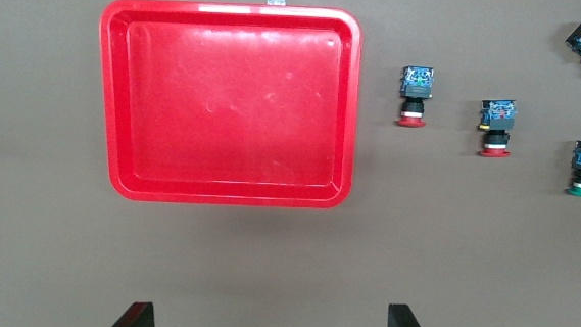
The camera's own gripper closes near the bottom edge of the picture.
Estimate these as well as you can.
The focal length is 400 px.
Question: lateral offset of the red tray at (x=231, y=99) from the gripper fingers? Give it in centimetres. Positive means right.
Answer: -8.0

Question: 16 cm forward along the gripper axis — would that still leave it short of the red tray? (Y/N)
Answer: Y

